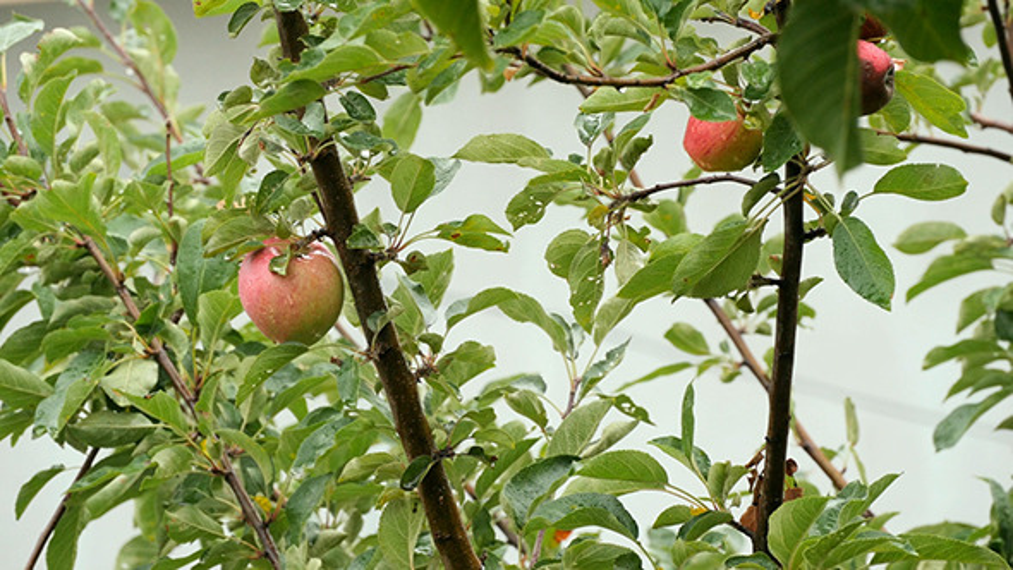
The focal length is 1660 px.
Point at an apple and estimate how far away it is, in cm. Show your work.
Pixel: (292, 292)
Endpoints: (239, 266), (340, 313)
Apparent size = sqrt((340 - 239)^2 + (313 - 266)^2) = 111 px
Real size ≈ 7.3 cm
Distance = focal length * real size / apparent size = 1660 * 7.3 / 111 = 109.2 cm
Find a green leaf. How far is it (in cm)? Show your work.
Pixel: (512, 309)
Endpoints: (454, 303), (565, 330)
Apparent size = sqrt((565 - 454)^2 + (330 - 303)^2) = 114 px
Real size ≈ 8.0 cm
Distance = focal length * real size / apparent size = 1660 * 8.0 / 114 = 116.5 cm
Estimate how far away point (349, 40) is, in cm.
84.4
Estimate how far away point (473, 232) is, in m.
1.071
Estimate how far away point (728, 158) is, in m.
1.040
